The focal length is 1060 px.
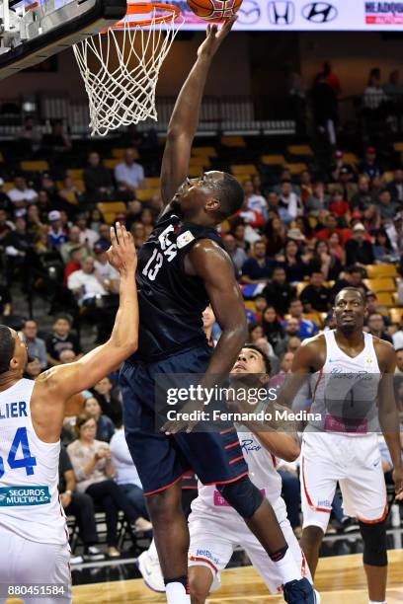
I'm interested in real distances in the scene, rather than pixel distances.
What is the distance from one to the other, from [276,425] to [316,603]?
933 mm

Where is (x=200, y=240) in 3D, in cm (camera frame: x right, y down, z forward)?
(-1, -28, 478)

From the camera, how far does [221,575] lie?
8195mm

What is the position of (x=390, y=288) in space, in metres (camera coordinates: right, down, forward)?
(2.66, -0.19, 14.95)

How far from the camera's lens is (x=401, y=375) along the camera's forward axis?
24.1ft

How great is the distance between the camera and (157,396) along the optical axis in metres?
4.80

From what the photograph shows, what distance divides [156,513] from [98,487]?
4.71 meters

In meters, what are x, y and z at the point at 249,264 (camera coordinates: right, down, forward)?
(0.64, -0.50, 14.29)

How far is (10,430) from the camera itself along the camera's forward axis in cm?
430

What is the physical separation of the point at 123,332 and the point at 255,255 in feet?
33.0

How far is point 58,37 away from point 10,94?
619 inches

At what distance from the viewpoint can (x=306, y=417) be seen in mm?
6609

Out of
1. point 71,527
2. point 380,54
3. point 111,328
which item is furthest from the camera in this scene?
point 380,54

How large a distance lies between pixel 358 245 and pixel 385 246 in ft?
2.77

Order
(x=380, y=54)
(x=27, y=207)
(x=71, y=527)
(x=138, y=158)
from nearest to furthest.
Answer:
1. (x=71, y=527)
2. (x=27, y=207)
3. (x=138, y=158)
4. (x=380, y=54)

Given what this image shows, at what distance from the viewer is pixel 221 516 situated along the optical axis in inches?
227

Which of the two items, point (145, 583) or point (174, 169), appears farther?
point (145, 583)

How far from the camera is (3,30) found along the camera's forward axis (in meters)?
5.52

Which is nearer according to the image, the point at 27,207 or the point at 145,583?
the point at 145,583

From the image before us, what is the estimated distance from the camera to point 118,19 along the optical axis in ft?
16.2

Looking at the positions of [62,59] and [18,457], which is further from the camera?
[62,59]

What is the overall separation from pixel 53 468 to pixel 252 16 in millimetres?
9556

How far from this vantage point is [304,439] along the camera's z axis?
662 cm
